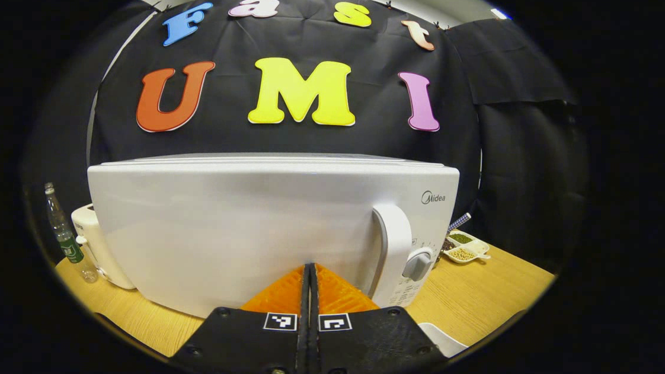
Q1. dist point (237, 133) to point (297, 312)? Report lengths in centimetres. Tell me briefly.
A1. Around 55.2 cm, point to point.

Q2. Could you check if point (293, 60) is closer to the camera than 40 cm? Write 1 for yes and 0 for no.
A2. 0

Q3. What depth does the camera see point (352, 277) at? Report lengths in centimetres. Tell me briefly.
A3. About 15.1 cm from the camera.

